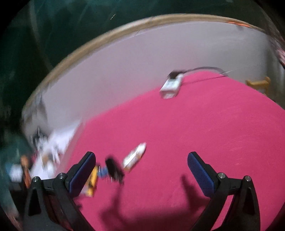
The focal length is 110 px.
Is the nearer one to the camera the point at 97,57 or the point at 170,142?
the point at 170,142

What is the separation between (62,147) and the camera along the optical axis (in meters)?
0.380

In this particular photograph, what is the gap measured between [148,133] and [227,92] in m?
0.250

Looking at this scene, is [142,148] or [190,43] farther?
[190,43]

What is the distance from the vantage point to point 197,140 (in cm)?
18.0

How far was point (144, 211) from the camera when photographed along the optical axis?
120mm

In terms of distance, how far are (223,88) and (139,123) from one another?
27.9 centimetres

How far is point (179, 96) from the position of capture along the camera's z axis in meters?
0.319

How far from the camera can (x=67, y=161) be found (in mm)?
276

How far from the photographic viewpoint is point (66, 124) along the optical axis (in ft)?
1.539

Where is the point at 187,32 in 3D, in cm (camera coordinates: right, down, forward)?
(19.5, -37.3, 32.1)

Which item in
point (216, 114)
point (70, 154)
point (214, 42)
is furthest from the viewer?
point (214, 42)

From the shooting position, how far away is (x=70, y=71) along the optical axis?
1.144 feet

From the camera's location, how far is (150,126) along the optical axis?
26.8 cm

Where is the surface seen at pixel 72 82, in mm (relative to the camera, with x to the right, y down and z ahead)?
(-289, -157, 374)

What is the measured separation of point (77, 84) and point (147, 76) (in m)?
0.296

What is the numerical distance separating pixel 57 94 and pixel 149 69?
0.422 m
